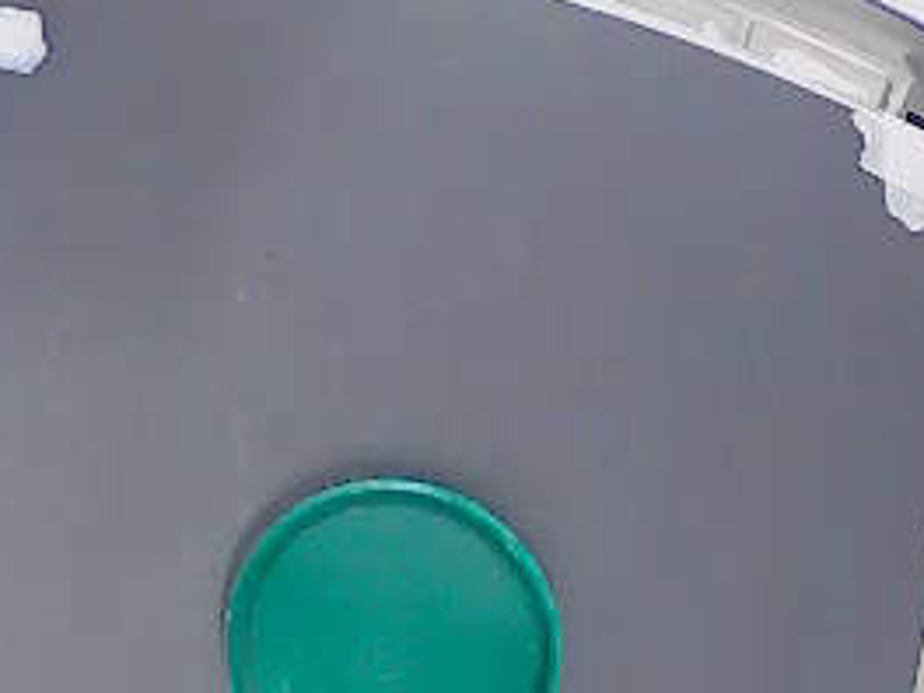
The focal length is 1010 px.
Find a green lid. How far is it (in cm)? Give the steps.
Pixel: (397, 638)
Endpoints: (229, 644), (558, 644)
Span in pixels = 558 - 229 = 329 px
Real span ≈ 8.6 cm
Distance = focal length * real span / span in pixels = 1010 * 8.6 / 329 = 26.4 cm
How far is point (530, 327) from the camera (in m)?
0.286
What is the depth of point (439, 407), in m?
0.276
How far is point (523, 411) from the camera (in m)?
0.279
